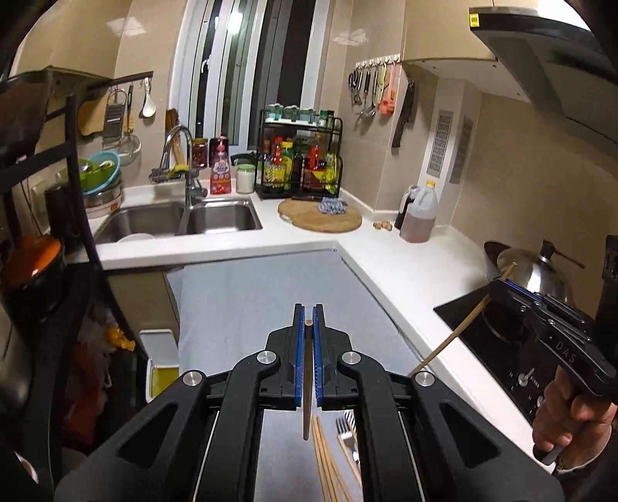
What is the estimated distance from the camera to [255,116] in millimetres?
1078

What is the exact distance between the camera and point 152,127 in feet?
2.71

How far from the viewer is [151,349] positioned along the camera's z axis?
74.7 cm

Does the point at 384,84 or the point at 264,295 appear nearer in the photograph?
the point at 264,295

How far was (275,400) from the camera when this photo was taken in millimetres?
61

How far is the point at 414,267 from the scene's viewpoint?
0.72 metres

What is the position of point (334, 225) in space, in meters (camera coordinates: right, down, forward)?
(0.092, -0.096, 0.878)

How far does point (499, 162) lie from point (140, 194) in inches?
64.67

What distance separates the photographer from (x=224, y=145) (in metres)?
0.99

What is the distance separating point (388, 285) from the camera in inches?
24.35

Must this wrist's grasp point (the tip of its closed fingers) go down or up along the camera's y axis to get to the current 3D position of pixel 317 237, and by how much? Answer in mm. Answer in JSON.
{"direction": "up", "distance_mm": 82}

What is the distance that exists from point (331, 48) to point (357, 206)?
2.924ft

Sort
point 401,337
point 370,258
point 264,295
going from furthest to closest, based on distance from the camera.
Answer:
point 370,258 → point 264,295 → point 401,337

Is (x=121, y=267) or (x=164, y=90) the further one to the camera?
(x=164, y=90)

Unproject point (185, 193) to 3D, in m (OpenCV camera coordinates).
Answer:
(-0.561, -0.260, 0.944)

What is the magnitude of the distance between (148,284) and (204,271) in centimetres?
21.8

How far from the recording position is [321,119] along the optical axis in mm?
1030

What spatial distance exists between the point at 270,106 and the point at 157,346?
3.689 ft

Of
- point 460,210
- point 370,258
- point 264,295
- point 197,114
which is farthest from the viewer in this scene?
point 197,114

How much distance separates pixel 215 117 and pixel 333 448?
53.51 inches

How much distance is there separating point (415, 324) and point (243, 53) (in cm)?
137.6

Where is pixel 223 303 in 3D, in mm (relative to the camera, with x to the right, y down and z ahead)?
(-215, 131, 555)

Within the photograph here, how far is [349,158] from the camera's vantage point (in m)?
1.07

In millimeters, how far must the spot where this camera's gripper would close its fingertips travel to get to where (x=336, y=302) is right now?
495

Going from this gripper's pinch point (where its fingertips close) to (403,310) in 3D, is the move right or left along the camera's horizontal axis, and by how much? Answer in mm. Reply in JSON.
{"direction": "right", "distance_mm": 232}

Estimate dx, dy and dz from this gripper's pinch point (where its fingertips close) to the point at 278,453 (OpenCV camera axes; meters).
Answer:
(-0.050, 0.291, 0.146)

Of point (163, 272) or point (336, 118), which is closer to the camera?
point (163, 272)
